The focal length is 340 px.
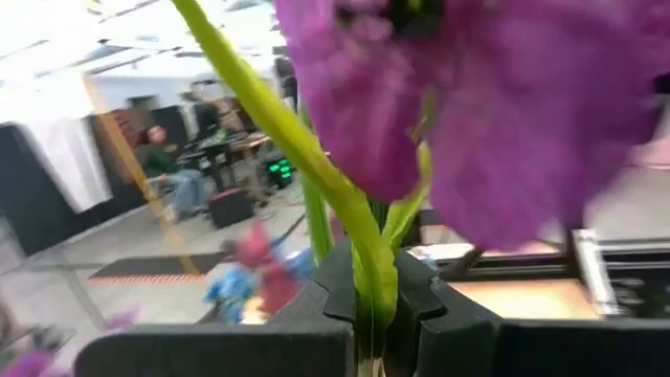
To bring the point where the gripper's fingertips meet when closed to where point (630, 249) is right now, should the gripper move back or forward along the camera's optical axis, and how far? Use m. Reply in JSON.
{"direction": "forward", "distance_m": 0.573}

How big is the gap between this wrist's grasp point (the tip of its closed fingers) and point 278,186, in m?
4.745

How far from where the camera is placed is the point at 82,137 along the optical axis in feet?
14.458

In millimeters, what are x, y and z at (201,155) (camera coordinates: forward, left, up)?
(4158, 1674, 448)

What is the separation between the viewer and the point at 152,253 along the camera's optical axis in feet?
11.760

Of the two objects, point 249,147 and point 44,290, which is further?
point 249,147

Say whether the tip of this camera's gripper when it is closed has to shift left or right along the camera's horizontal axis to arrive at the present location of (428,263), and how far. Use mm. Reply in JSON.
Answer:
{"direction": "right", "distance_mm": 204}

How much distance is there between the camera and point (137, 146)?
4446 millimetres

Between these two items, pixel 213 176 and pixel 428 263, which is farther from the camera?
pixel 213 176

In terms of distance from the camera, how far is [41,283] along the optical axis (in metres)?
3.384

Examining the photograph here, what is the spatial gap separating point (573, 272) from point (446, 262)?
0.797 ft

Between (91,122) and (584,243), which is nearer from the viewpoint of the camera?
(584,243)

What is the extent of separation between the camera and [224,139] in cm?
419.4

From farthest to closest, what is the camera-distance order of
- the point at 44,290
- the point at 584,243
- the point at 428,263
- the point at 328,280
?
1. the point at 44,290
2. the point at 428,263
3. the point at 584,243
4. the point at 328,280

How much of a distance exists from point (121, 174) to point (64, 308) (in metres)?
2.504

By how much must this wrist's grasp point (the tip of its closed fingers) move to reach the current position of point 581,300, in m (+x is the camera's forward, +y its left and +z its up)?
(0.498, -0.432, -0.177)

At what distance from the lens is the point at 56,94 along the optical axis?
4270 millimetres

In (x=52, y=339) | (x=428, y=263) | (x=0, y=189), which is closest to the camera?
(x=428, y=263)

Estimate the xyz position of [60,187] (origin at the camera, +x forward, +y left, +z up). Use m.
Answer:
(4.168, 3.452, 0.050)

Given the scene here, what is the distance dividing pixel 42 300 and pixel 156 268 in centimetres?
97.9

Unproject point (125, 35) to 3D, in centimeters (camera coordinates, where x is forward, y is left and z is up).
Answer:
(432.2, 274.1, 202.2)

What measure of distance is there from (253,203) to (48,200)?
8.048 ft

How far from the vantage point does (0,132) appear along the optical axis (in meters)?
3.725

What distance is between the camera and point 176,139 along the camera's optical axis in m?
4.507

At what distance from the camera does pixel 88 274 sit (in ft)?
11.146

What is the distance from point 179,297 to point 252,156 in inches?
89.01

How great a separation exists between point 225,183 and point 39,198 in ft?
7.032
